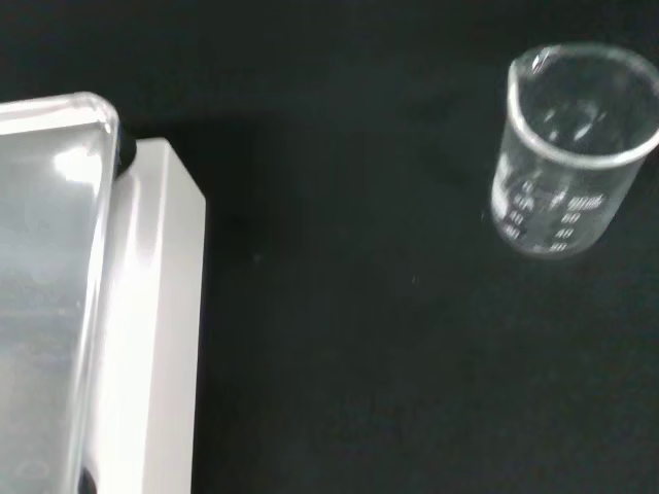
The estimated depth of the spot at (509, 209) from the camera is 0.257m.
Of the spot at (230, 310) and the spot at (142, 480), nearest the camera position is the spot at (142, 480).
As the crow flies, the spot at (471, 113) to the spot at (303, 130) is 0.083m.
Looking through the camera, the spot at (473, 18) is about 0.335m away.
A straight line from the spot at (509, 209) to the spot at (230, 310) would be 0.127m long.
